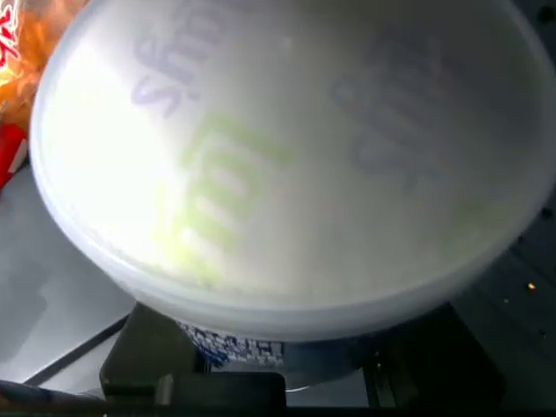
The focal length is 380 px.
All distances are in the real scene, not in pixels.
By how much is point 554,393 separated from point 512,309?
47mm

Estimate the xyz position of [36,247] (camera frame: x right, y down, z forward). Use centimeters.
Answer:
(-17.8, 2.9, 26.9)

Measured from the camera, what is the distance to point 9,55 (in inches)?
10.00

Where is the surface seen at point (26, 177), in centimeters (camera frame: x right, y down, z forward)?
(-20.9, -2.5, 30.1)

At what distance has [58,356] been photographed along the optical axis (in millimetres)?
231

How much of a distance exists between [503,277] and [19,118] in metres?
0.357

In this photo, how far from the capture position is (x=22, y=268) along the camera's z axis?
26.0cm

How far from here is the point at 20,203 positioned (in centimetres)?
28.9

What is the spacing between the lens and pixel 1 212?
28.4 cm

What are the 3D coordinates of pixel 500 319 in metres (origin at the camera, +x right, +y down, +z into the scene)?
(0.134, 0.067, 0.242)

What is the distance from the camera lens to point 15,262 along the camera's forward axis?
0.263 metres

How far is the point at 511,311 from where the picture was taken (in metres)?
0.236

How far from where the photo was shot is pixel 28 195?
293mm

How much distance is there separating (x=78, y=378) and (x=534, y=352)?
0.271 m

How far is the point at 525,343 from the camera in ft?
0.775
